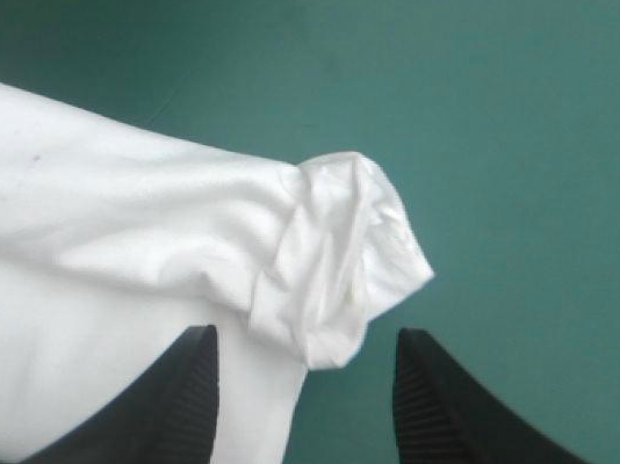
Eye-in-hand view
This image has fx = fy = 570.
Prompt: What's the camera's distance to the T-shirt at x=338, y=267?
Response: around 18.1cm

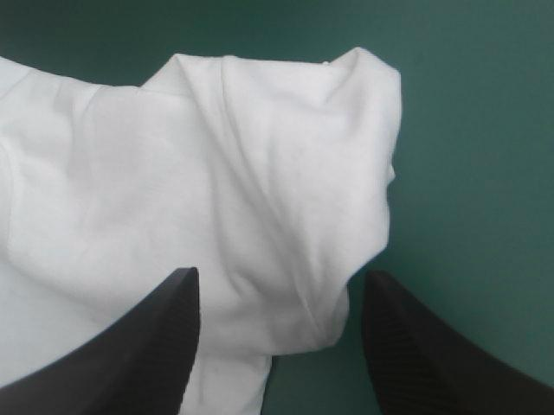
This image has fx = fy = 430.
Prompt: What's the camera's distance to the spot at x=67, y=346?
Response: around 22.0cm

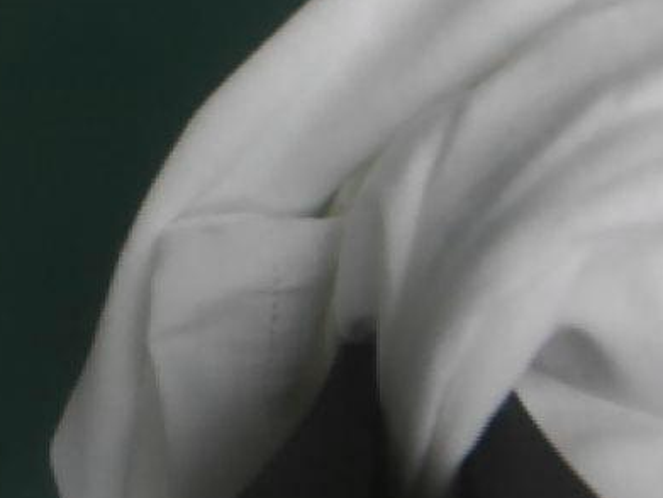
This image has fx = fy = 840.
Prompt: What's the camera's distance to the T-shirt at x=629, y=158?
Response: around 10.7cm

